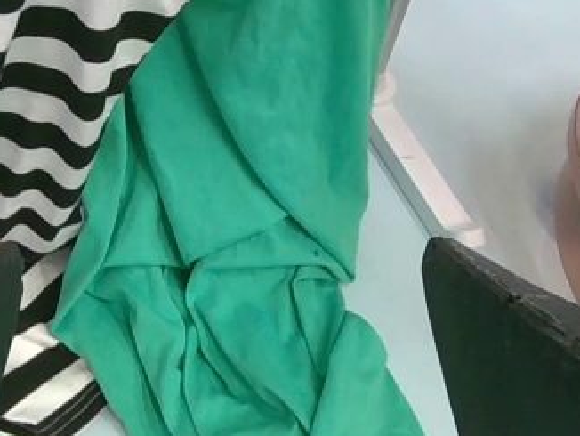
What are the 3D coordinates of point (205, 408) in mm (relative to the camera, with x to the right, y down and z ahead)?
(-52, 116, 429)

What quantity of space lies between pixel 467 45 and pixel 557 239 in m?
0.27

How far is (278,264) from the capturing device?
0.48 metres

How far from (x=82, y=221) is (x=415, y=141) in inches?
12.26

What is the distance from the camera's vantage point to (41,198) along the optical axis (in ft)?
1.29

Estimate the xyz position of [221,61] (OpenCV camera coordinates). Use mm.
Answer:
(-40, -90, 394)

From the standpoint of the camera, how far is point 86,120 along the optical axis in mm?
343

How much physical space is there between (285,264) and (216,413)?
0.363ft

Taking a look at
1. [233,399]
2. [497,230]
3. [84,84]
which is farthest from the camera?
[497,230]

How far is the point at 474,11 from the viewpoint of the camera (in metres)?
0.79

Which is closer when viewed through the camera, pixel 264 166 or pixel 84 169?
pixel 84 169

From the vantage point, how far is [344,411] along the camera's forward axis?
42.5cm

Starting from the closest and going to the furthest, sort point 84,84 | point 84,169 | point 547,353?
point 547,353
point 84,84
point 84,169

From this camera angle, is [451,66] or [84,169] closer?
[84,169]

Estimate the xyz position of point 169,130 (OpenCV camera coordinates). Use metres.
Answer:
(-0.075, -0.054, 0.427)

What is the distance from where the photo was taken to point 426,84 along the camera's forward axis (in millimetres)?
697

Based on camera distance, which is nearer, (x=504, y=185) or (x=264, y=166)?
(x=264, y=166)

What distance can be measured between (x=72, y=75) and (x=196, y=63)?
10.0 cm

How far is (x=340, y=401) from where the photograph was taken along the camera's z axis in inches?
16.80

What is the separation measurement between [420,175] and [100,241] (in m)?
0.28

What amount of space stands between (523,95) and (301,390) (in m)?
0.43

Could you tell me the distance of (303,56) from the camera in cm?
40.1

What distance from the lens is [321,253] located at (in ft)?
1.60
